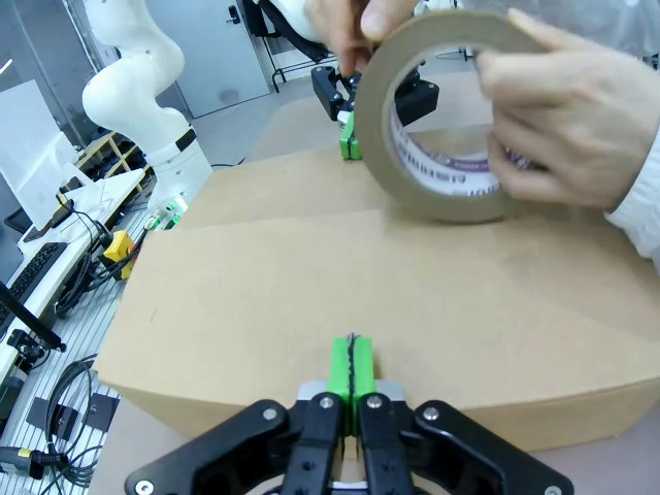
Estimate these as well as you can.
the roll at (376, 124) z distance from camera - 16.6 centimetres.
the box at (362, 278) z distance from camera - 19.3 centimetres.
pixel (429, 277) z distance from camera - 18.5 centimetres.
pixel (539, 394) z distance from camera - 12.8 centimetres.
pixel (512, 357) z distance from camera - 14.3 centimetres.
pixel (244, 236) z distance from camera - 25.0 centimetres.
